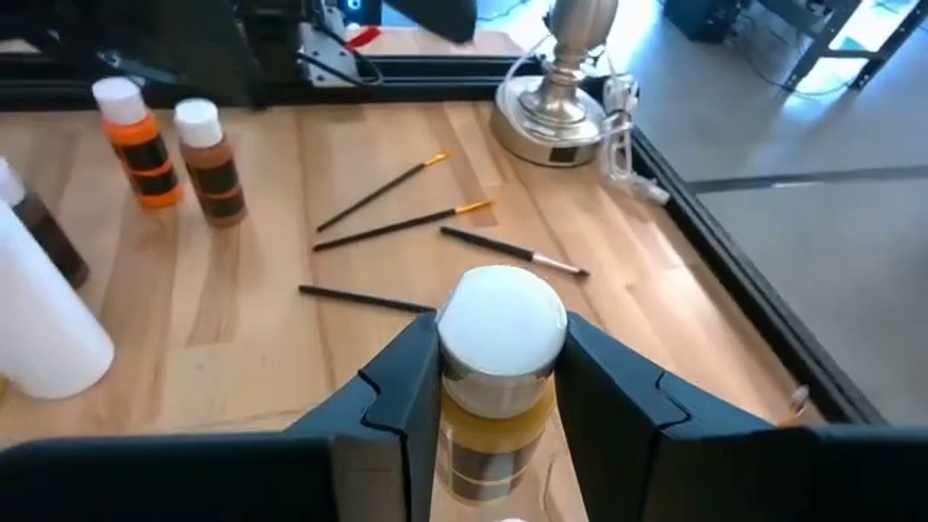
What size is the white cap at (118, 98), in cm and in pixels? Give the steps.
Actual span ≈ 3.2 cm
Edges: (111, 77), (128, 123)
Apparent span = √((128 - 111)² + (123 - 77)²) = 49 px
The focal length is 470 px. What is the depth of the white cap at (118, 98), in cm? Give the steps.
Depth = focal length × actual span / apparent span = 470 × 3.2 / 49 = 30.7 cm
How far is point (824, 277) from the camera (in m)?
1.707
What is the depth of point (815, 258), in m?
1.765
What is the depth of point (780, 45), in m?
2.967
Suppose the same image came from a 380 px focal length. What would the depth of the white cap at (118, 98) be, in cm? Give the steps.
Depth = focal length × actual span / apparent span = 380 × 3.2 / 49 = 24.8 cm
